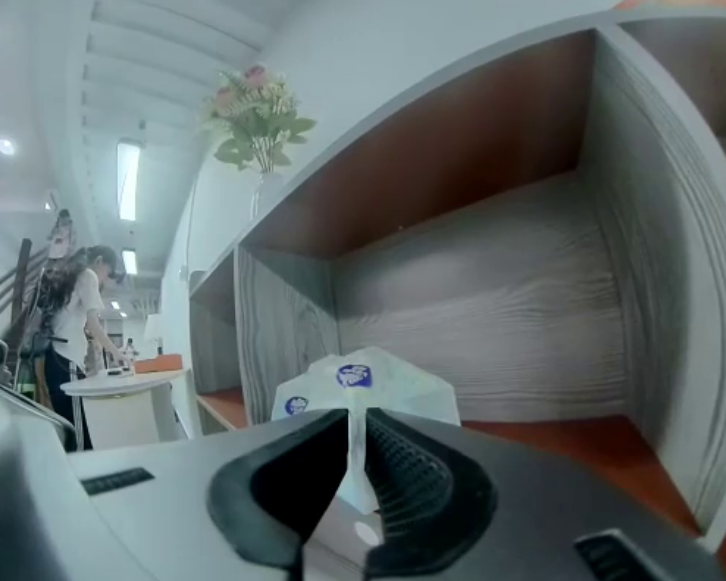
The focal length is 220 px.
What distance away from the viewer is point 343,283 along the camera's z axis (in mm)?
296

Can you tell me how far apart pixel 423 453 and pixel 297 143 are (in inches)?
16.66

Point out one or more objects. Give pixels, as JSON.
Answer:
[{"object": "pack", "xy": [379, 380]}]

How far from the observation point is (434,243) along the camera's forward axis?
0.218m

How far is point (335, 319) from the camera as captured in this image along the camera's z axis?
298 mm

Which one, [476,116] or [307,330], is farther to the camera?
[307,330]

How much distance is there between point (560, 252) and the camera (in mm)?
145

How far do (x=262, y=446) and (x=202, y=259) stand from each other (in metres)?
0.995

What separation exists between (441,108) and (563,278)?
153 mm

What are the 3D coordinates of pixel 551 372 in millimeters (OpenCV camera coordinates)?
(153, 65, 142)

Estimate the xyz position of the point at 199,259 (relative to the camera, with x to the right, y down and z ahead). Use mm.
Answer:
(-715, -141, 836)

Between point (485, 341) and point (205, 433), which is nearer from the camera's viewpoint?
point (485, 341)

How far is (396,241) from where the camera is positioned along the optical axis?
0.246m

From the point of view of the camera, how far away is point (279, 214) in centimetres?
17.7

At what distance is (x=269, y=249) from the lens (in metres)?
0.241

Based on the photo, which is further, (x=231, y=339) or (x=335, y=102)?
(x=231, y=339)

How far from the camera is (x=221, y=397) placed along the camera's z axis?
345 millimetres

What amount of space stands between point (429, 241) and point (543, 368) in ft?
0.510
